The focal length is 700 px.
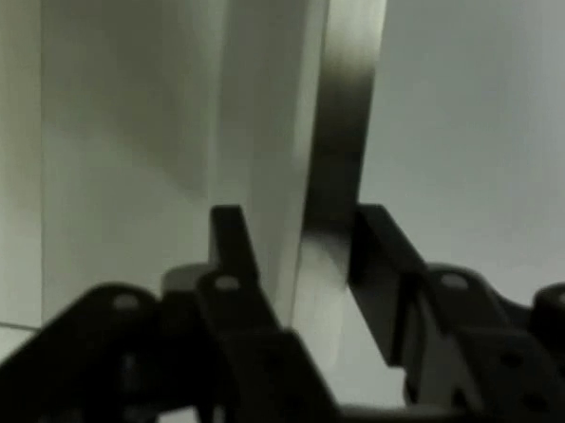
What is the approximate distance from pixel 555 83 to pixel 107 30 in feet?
0.473

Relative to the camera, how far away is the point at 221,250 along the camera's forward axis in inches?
5.65

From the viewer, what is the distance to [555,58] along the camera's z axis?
237mm

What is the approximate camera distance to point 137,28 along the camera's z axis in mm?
192

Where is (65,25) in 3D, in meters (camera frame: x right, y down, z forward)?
(-0.063, -0.054, 0.193)

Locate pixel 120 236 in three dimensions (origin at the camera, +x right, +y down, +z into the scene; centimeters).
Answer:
(-5.1, 0.8, 21.2)

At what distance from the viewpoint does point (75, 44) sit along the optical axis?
194mm

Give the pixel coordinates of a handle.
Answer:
(357, 24)

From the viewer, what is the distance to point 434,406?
0.120 m

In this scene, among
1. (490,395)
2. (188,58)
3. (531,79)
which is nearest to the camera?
(490,395)

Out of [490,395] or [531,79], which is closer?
[490,395]

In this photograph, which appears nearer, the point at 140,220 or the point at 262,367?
the point at 262,367

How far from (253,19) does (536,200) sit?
0.122 m

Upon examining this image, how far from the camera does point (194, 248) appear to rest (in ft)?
0.690

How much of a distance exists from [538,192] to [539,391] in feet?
0.538

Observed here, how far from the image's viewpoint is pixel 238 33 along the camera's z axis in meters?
0.191

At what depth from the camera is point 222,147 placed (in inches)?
7.93

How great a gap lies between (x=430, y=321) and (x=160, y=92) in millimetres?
107
